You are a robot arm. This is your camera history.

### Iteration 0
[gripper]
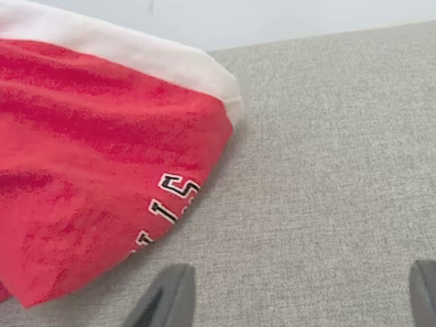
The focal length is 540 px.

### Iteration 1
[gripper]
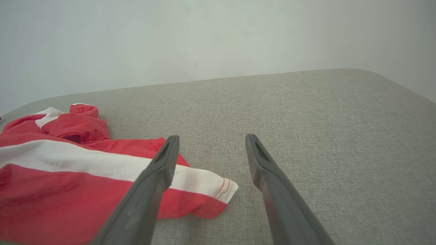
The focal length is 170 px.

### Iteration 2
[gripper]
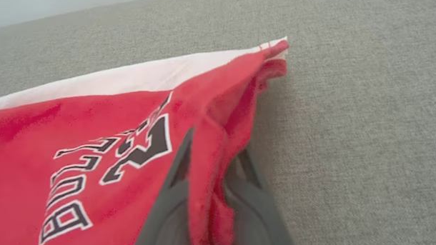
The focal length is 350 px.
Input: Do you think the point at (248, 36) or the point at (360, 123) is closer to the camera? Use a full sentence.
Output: Looking at the point at (248, 36) and the point at (360, 123), the camera sits closer to the point at (360, 123).
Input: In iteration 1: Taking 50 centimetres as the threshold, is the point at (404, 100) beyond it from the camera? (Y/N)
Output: N
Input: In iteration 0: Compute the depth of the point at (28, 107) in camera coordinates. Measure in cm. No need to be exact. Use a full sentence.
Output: The distance between the lens and the point at (28, 107) is 20 centimetres.
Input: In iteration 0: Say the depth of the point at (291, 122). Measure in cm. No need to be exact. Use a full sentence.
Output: The depth of the point at (291, 122) is 29 centimetres.
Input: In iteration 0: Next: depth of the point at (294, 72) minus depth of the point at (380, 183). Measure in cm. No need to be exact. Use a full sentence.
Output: Seen from the camera, the point at (294, 72) lies further off than the point at (380, 183) by about 12 centimetres.
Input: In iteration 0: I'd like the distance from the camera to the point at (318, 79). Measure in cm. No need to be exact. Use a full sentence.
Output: The estimated depth of the point at (318, 79) from the camera is 33 centimetres.
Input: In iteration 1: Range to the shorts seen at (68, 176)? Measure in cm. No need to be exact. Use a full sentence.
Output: The estimated depth of the shorts seen at (68, 176) from the camera is 15 centimetres.
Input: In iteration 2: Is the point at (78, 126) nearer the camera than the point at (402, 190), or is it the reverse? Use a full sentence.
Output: For the point at (78, 126) versus the point at (402, 190), closer to the camera is the point at (402, 190).
